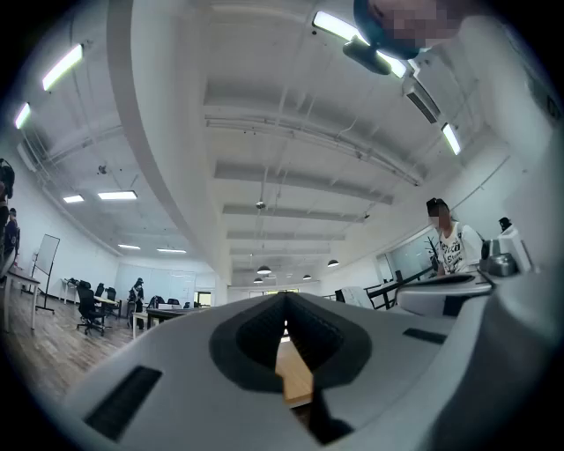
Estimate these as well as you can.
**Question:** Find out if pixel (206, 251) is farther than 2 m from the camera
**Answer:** yes

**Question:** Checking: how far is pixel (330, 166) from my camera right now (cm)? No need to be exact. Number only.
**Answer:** 273

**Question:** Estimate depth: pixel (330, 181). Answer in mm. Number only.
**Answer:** 3127

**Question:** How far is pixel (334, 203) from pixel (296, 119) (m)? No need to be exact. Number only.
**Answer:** 2.89

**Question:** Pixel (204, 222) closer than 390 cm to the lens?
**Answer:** yes

